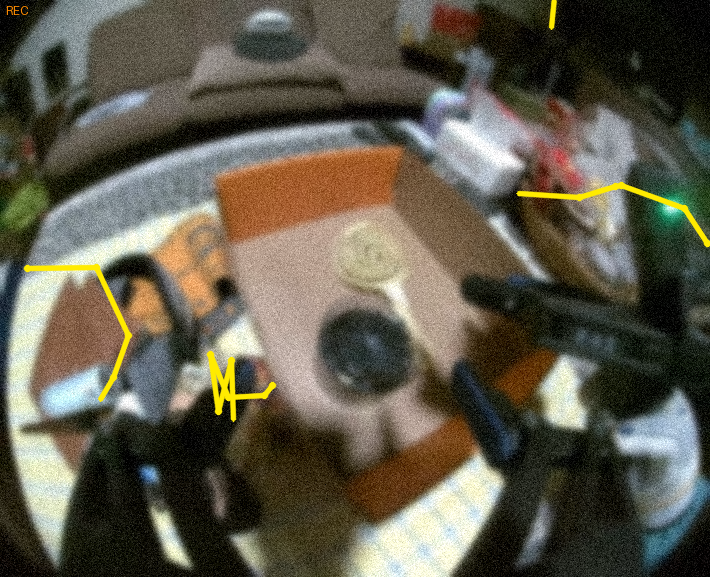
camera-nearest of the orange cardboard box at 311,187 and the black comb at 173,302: The black comb.
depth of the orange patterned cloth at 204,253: 9.7 inches.
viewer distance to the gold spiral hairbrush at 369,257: 12.1 inches.
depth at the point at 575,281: 13.0 inches.
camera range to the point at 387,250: 12.5 inches.
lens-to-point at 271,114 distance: 31.6 inches.
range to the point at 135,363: 6.9 inches.
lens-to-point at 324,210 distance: 13.2 inches.
